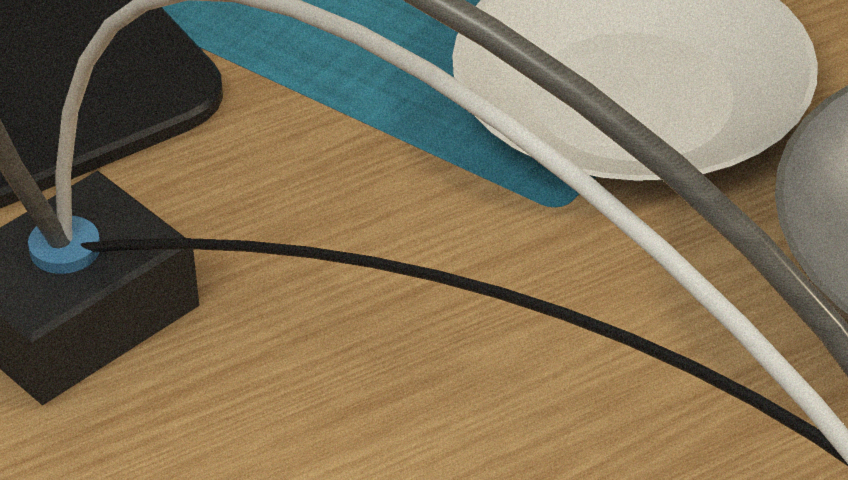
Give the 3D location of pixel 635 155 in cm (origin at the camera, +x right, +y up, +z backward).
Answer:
(5.3, 2.1, -61.7)

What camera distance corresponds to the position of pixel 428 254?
947mm

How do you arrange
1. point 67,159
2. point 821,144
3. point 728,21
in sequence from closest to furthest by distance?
point 67,159
point 821,144
point 728,21

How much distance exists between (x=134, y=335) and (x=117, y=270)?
2.9 cm

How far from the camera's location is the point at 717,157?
37.86 inches

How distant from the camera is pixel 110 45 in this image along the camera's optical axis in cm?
102.9

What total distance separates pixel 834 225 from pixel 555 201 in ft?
0.360

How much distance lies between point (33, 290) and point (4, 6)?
0.680ft

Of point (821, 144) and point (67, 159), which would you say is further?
point (821, 144)

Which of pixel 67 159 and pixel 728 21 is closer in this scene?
pixel 67 159

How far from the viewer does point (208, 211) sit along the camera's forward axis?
3.173ft

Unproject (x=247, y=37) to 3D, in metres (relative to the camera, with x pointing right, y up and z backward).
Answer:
(-0.075, 0.086, -1.047)

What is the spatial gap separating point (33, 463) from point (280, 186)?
0.167m

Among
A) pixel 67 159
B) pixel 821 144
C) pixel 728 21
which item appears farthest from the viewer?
pixel 728 21

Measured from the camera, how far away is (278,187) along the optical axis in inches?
38.46

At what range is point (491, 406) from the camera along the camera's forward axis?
888mm

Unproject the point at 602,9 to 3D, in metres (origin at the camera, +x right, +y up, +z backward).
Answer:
(0.076, 0.098, -1.042)

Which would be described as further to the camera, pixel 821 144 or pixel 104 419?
pixel 821 144

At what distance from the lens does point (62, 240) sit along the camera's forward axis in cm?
89.0

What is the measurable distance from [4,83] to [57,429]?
189 mm

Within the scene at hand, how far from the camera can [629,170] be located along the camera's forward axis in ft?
3.142

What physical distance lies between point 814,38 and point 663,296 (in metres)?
0.173

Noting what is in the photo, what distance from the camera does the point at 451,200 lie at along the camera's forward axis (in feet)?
3.182
